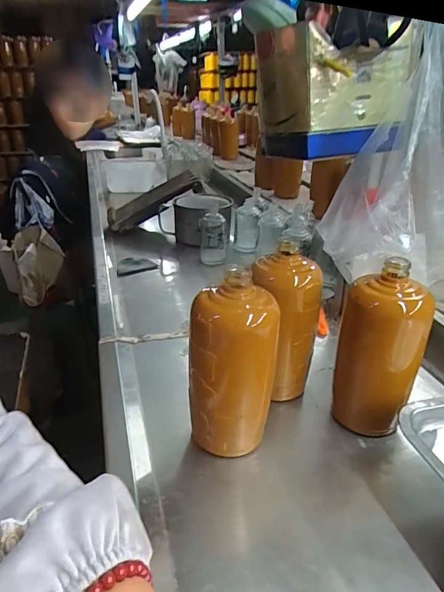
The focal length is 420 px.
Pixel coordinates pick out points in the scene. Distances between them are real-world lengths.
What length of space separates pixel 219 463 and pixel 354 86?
43.1 cm

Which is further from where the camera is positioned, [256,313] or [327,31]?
[327,31]

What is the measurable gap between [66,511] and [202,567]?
151mm

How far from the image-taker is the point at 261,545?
13.42 inches

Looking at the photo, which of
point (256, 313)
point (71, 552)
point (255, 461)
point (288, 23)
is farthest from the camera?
point (288, 23)

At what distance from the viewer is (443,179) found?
0.500m

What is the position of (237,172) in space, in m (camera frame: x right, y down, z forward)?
(0.059, -0.483, 1.634)

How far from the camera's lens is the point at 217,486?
0.394 m

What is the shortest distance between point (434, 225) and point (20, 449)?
1.649ft

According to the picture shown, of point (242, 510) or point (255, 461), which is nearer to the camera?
point (242, 510)

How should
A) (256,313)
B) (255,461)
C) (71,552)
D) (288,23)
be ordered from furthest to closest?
(288,23) > (255,461) > (256,313) > (71,552)

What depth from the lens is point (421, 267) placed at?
526 millimetres

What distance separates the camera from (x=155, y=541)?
1.118 ft

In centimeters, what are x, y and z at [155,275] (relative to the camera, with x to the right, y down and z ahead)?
(-13.0, -4.0, 81.4)

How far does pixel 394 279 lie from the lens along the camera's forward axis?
0.403m

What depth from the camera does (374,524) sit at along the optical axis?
367mm

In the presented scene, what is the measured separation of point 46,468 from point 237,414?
0.185 m

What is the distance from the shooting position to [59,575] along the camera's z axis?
8.34 inches

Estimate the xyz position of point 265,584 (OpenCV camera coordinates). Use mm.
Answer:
(33, 218, 314)

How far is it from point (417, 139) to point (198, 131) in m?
2.285

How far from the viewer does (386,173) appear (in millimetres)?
543

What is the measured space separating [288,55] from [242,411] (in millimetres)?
388
